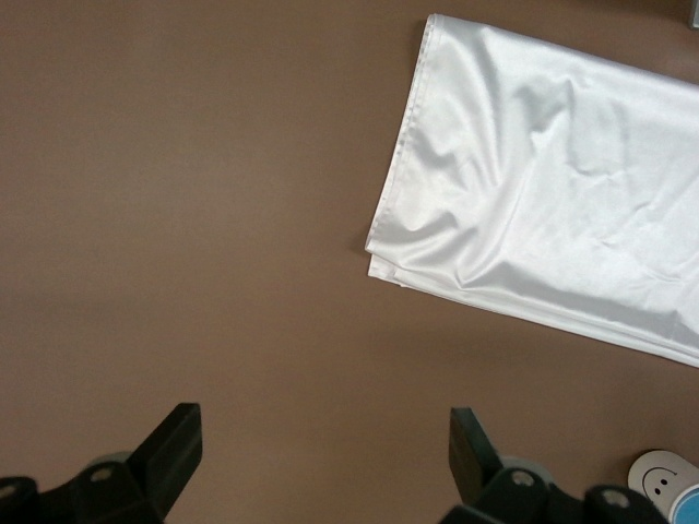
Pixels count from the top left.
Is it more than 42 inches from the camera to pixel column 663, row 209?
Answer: No
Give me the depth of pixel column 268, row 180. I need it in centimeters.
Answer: 55.4 centimeters
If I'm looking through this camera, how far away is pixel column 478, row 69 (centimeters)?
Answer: 53.8 centimeters
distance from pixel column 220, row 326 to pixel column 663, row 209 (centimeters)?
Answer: 61.5 centimeters
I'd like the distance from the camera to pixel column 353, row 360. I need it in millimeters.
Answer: 576 millimeters
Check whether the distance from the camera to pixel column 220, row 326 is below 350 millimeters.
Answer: No
